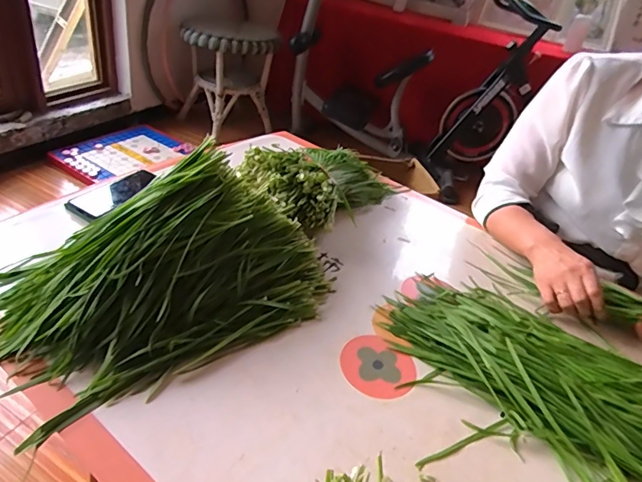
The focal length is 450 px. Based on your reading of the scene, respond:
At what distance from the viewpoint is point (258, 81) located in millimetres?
2490

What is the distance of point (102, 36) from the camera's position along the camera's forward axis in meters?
2.25

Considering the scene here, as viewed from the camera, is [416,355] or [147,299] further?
[416,355]

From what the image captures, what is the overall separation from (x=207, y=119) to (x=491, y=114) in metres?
1.58

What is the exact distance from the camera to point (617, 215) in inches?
31.34

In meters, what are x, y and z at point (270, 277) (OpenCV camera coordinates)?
(-0.070, 0.050, 0.614)

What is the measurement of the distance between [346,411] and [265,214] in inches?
11.25

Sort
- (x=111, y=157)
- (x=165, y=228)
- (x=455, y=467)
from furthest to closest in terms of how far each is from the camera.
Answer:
(x=111, y=157)
(x=165, y=228)
(x=455, y=467)

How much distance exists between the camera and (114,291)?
500 millimetres

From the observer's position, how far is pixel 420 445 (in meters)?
0.50

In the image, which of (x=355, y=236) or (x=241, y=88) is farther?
(x=241, y=88)

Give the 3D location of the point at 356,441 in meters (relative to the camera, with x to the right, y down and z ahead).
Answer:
(0.037, 0.214, 0.487)

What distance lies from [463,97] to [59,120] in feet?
6.51

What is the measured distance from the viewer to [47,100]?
2002 millimetres

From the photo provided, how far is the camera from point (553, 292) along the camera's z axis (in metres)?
0.70

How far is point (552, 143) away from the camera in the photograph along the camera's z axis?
827 mm

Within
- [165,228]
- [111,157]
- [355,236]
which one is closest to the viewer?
[165,228]

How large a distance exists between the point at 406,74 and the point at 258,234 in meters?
2.02

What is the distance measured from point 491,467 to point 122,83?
2485mm

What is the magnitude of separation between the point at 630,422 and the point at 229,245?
511mm

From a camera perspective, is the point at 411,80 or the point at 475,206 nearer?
the point at 475,206

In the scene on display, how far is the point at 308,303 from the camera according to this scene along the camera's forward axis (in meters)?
0.63

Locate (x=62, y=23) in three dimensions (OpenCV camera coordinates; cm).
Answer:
(-134.4, -113.1, 226.4)
